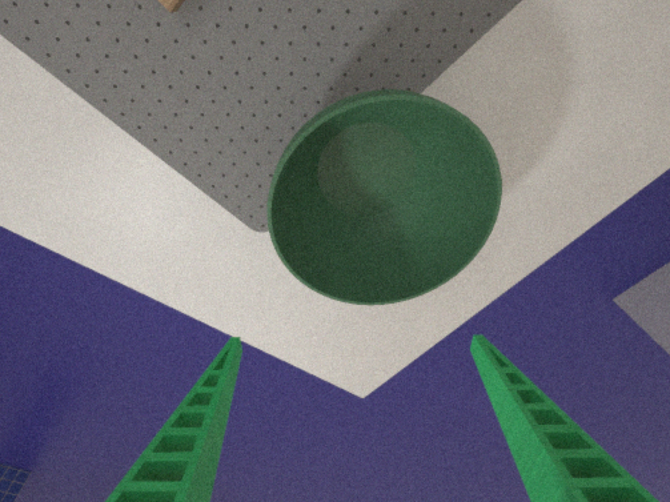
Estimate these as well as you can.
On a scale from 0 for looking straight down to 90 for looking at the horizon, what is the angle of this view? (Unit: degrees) 34
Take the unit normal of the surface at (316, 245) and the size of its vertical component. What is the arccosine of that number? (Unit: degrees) 66
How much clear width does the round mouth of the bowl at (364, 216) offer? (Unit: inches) 5.4
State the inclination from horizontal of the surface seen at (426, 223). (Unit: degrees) 59
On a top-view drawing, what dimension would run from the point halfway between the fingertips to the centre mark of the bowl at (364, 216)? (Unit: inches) 1.3
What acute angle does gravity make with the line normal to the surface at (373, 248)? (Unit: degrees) 59
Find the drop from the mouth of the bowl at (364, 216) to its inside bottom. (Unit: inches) 2.8
